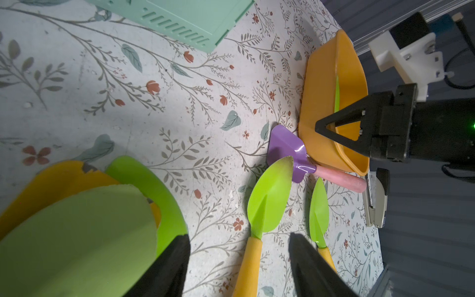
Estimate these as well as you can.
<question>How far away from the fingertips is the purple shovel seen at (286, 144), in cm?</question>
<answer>17.5 cm</answer>
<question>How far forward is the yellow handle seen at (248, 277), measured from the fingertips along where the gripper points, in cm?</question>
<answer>3.1 cm</answer>
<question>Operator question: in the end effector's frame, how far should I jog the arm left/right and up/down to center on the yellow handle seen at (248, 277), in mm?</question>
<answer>11 mm right / 95 mm down</answer>
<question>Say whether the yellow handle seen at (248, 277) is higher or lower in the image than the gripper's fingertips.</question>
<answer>lower</answer>
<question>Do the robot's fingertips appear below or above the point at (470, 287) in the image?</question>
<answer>above</answer>
